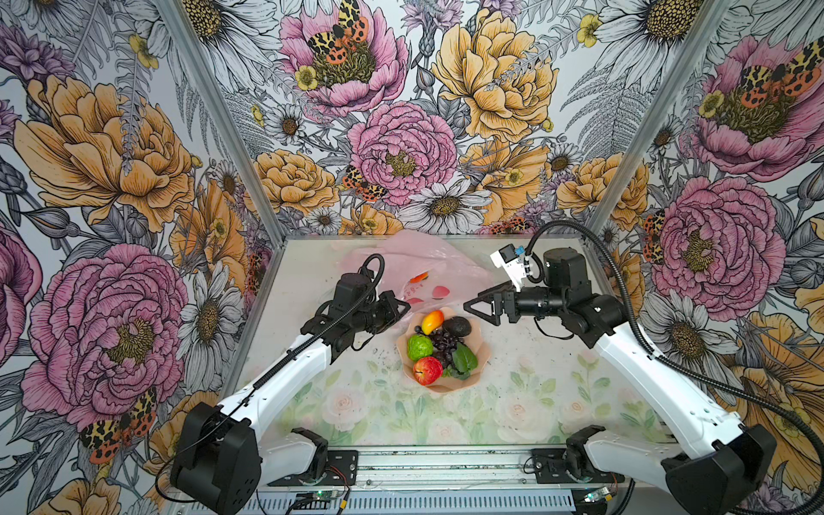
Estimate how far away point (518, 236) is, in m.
1.30
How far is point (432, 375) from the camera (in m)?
0.81
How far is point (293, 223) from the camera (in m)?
1.25
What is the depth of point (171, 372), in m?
0.73
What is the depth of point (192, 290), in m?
0.81
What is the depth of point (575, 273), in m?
0.55
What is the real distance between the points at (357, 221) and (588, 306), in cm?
91.0
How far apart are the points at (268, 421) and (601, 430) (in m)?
0.63
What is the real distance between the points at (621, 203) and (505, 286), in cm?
72.2
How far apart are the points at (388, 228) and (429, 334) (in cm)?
50.8
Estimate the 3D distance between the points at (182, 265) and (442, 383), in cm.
70.4
